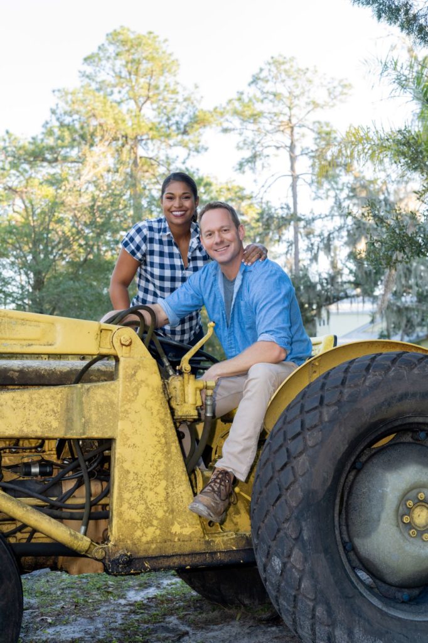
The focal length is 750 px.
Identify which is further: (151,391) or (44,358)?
(44,358)

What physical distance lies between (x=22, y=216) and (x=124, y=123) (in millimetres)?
10064

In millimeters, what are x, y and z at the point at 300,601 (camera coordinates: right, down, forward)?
(304, 988, 2646)

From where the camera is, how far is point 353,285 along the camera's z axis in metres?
25.2

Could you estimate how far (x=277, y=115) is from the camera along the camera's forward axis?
99.7 ft

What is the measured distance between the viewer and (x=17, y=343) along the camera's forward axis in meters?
2.81

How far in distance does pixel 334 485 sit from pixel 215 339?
18.6 metres

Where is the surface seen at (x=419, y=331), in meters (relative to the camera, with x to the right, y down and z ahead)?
(6.71, 0.34, 24.50)

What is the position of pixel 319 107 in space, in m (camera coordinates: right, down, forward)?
(4.20, -8.57, 30.02)

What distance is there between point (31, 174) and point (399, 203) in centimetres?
1339

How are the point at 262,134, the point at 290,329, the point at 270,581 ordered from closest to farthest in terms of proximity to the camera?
the point at 270,581
the point at 290,329
the point at 262,134

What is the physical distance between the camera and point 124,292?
475cm

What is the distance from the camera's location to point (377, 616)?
8.71 feet

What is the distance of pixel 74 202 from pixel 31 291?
5121 mm

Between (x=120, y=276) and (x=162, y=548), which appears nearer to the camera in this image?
(x=162, y=548)

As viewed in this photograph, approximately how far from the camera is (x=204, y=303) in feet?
12.5

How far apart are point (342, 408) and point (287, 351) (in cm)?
61

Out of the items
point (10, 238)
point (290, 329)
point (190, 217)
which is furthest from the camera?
point (10, 238)

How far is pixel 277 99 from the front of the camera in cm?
3036

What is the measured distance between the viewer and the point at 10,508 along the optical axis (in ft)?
8.83

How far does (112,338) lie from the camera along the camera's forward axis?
2893 mm

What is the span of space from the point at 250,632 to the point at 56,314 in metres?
16.2
